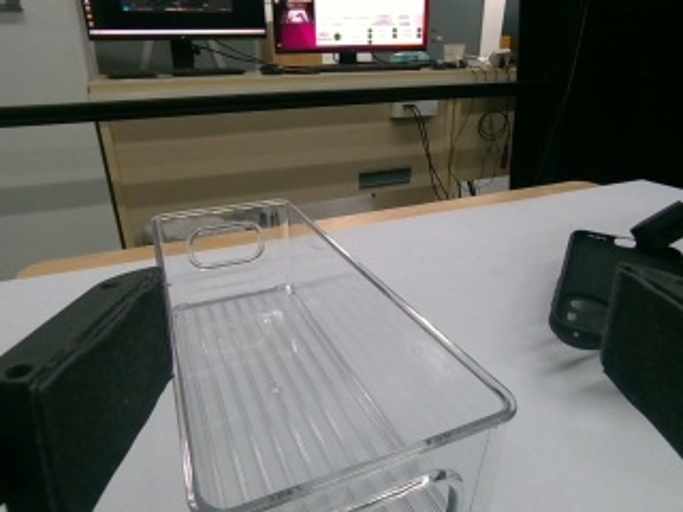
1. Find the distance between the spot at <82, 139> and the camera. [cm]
124.8 cm
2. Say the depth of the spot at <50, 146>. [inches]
48.1 in
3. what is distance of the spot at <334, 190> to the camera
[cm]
163.5 cm
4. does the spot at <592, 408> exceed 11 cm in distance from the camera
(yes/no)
yes
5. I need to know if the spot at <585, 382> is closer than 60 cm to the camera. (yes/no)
yes
